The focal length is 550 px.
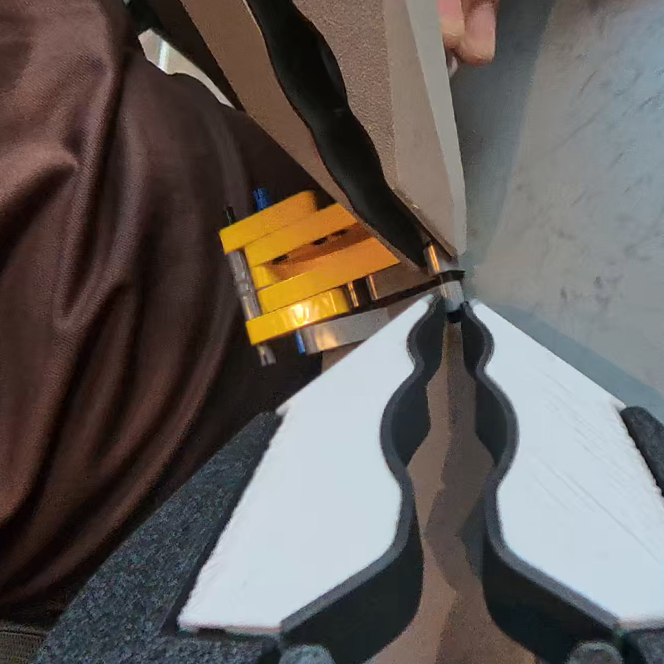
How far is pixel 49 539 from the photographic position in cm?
31.5

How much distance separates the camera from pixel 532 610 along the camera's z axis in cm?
6.4

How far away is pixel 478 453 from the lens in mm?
142

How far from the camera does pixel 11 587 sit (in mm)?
327

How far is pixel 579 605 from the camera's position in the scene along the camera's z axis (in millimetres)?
59

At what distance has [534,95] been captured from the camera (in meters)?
0.156
